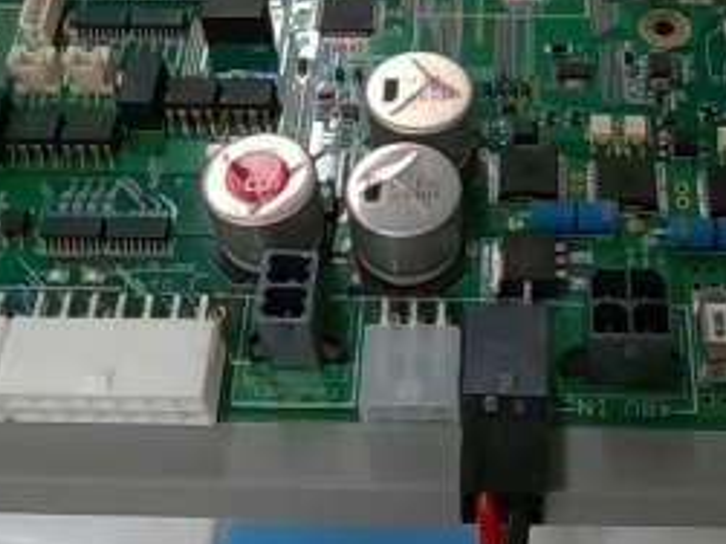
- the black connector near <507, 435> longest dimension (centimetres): 3
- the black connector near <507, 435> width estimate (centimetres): 1
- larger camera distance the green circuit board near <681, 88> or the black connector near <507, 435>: green circuit board
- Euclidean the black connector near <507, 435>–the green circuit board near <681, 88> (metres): 0.08
